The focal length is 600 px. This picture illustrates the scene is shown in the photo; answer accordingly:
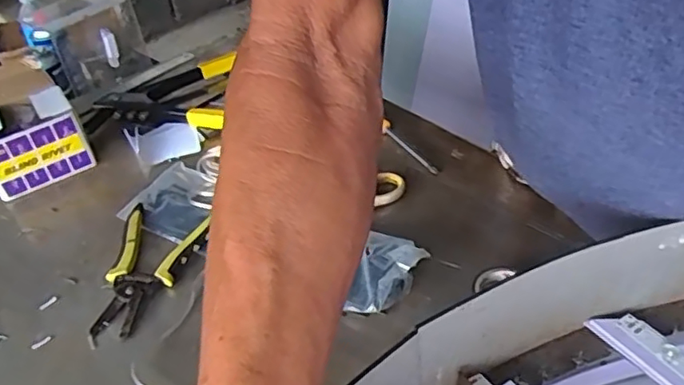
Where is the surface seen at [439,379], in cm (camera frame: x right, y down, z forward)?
(5.7, 11.0, 35.4)

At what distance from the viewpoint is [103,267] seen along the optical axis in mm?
612

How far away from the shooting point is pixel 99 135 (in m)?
0.787

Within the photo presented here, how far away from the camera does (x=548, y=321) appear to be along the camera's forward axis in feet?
1.246

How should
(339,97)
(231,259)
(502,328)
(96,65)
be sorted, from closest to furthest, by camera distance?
(231,259), (339,97), (502,328), (96,65)

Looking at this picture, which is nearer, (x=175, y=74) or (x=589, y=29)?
(x=589, y=29)

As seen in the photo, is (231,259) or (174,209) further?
(174,209)

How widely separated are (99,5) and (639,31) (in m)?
1.062

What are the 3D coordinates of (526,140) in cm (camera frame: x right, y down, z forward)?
(11.9, -3.3, 38.9)

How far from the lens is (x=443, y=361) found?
34.6 cm

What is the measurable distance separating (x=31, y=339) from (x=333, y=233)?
0.406 metres

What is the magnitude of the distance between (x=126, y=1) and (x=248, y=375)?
3.414 ft

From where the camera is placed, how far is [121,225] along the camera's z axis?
67.0 cm

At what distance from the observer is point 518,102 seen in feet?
1.154

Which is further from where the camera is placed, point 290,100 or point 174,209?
point 174,209

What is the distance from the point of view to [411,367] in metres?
0.331

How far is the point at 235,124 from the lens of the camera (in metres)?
0.282

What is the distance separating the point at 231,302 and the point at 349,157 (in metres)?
0.086

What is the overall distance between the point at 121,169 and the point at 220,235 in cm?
53.7

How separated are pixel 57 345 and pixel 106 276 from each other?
0.251ft

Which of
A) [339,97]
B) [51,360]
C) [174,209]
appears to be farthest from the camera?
[174,209]

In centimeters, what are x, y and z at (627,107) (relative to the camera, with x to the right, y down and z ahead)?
(13.2, -3.9, 27.8)

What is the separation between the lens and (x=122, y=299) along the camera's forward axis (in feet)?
1.851
